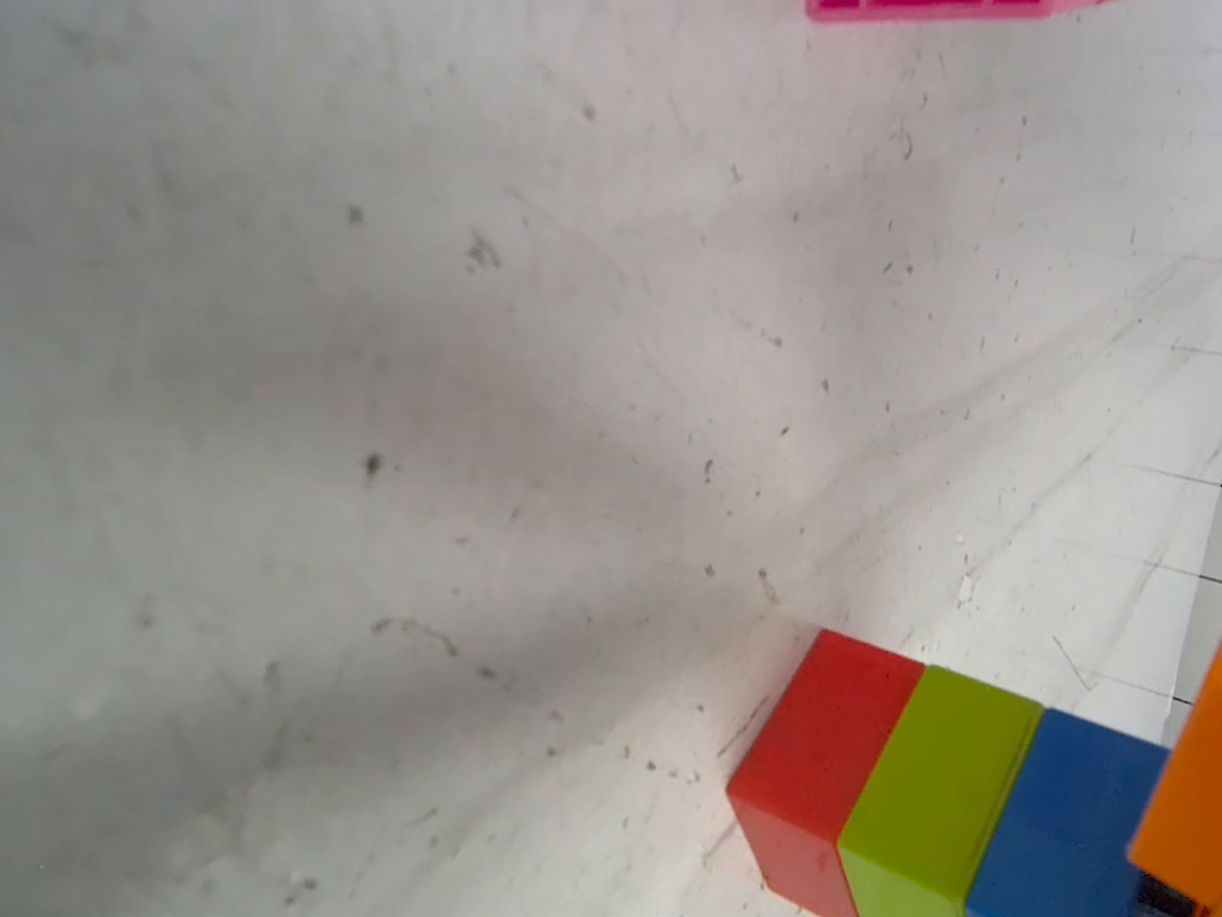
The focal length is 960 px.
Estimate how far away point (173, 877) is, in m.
0.073
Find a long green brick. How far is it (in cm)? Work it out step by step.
Pixel: (910, 846)
Edges: (852, 810), (988, 840)
Size in pixels = √((988 - 852)² + (840 - 810)²) = 139 px
Actual size ≈ 1.9 cm
Depth = focal length × actual size / size in pixels = 960 × 1.9 / 139 = 13.1 cm
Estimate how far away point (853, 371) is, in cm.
15.0
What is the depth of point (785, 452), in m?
0.137
